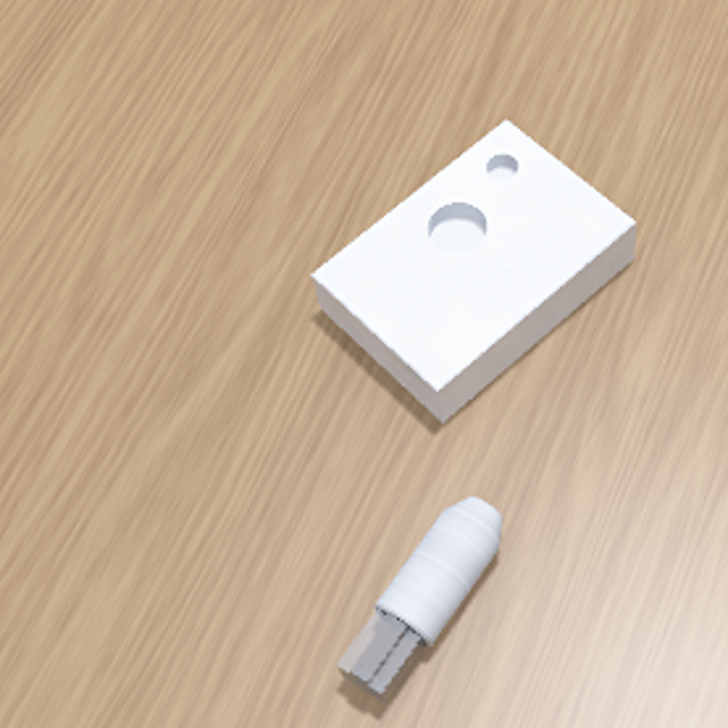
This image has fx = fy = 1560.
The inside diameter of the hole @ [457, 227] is 0.015 metres.
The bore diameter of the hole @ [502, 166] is 0.008 metres.
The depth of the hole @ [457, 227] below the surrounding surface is 0.006 metres.
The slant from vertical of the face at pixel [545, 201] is 90°.
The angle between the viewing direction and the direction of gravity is 30°.
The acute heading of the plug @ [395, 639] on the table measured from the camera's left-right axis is 54°.
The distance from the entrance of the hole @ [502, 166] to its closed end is 0.005 metres.
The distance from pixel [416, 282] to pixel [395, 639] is 0.086 metres.
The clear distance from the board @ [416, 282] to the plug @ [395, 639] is 0.023 metres.
